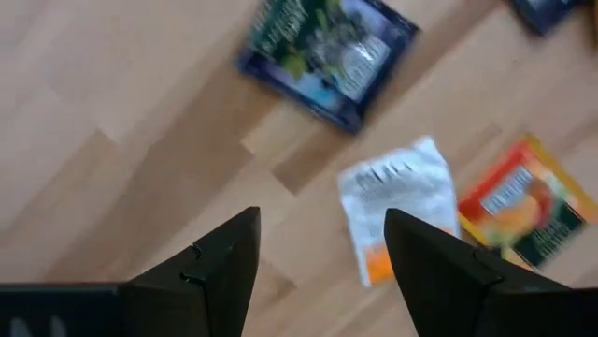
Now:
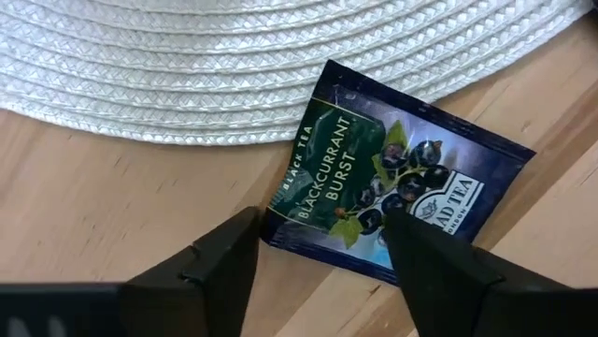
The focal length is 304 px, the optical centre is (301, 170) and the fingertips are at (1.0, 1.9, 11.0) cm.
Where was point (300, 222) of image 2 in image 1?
[264, 53]
